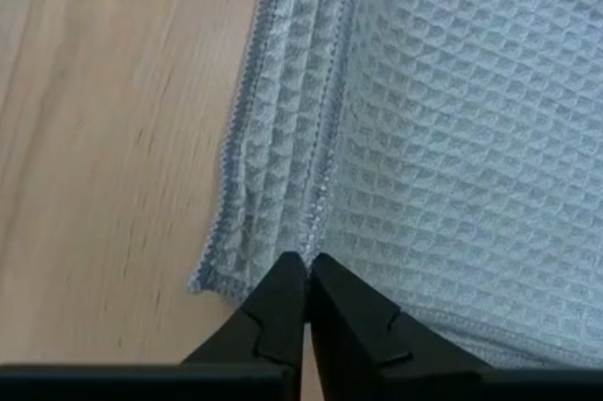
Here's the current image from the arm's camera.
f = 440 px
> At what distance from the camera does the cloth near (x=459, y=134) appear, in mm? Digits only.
156
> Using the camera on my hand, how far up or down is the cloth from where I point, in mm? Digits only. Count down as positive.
-26
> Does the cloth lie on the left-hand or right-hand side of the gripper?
right
